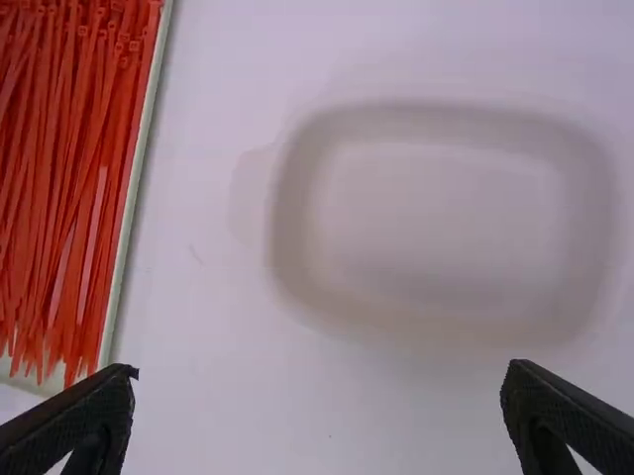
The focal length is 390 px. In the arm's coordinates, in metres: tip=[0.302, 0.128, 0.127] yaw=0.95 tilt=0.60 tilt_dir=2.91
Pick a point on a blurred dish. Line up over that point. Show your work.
Blurred dish: pixel (442, 222)
Going straight down, the gripper lands at: (384, 319)
Error right in the image: about 0.037 m
Error up in the image: about 0.061 m
Image right, in the arm's axes = (cos(yaw), sin(yaw)) = (cos(0.95), sin(0.95)) = (0.582, 0.813)
Image up, in the arm's axes = (-sin(yaw), cos(yaw)) = (-0.813, 0.582)
Move = error right * image right + error up * image up = 0.037 * (0.582, 0.813) + 0.061 * (-0.813, 0.582) = (-0.028, 0.066) m
New position = tip + move = (0.302, 0.128) + (-0.028, 0.066) = (0.274, 0.194) m
Length of the move = sqrt((-0.028)^2 + 0.066^2) = 0.072 m
Lined up to begin with (within 0.02 m)? 0.072 >= 0.02, so no
